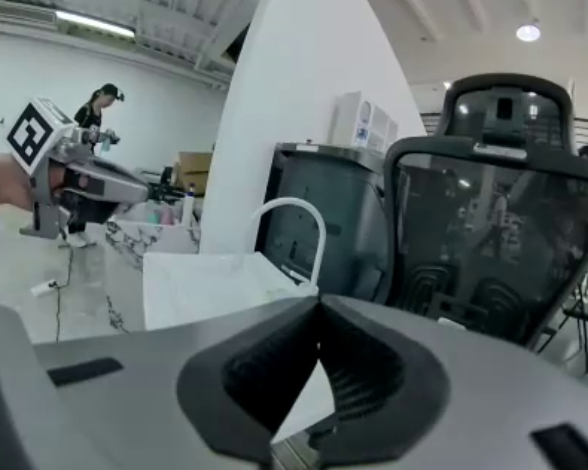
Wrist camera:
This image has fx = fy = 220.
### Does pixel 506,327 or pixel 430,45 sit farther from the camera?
pixel 430,45

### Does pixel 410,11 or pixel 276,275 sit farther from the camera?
pixel 410,11

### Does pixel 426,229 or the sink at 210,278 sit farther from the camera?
the sink at 210,278

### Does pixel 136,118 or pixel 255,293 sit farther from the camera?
pixel 136,118

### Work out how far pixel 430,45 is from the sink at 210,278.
about 288.6 inches

